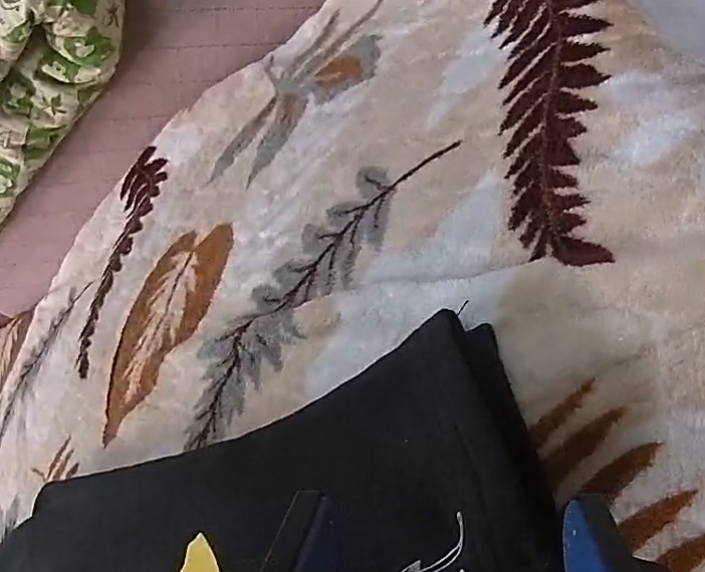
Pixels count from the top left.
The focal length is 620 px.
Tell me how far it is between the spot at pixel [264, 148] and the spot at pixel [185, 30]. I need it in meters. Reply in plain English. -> distance from the spot at pixel [264, 148] to the spot at pixel [185, 30] is roughly 0.170 meters
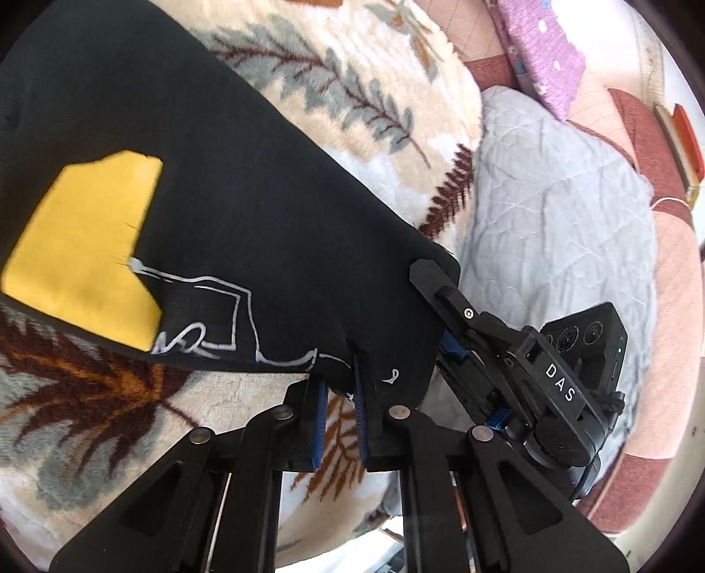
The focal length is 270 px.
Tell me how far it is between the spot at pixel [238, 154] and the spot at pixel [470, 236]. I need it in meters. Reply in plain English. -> distance from the spot at pixel [238, 154] to the spot at pixel [470, 236] is roughly 0.281 meters
